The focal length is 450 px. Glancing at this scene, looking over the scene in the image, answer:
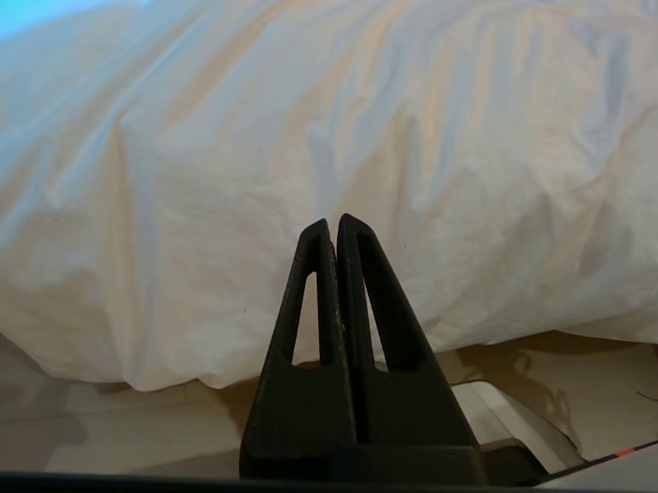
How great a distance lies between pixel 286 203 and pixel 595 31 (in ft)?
1.776

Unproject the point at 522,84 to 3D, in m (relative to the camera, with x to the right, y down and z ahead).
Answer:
(0.238, -0.200, 0.567)

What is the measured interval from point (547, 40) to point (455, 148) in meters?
0.251

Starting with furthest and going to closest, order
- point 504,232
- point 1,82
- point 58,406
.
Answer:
point 58,406, point 504,232, point 1,82

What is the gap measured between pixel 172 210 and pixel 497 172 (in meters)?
0.366

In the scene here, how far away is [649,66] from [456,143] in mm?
325

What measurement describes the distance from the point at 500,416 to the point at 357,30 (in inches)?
22.52

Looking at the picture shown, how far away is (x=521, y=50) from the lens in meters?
0.594

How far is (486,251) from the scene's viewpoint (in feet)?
1.790

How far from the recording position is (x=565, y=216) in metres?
0.556

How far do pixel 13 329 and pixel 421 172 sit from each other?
54.8 cm

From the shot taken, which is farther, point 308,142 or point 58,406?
point 58,406

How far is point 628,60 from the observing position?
2.054 feet

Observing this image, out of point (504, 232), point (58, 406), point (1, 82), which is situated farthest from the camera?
point (58, 406)

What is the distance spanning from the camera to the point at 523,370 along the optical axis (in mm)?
1046

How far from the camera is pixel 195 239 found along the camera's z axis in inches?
18.11

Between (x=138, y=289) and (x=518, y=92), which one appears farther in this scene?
(x=518, y=92)

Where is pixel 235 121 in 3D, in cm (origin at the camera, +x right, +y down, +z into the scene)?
(-9.7, -13.0, 46.0)

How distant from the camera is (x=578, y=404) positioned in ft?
3.367

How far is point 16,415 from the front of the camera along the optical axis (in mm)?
775

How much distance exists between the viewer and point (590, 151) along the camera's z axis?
565 mm

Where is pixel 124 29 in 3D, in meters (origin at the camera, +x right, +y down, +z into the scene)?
(-0.221, -0.234, 0.466)

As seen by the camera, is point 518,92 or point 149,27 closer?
point 149,27
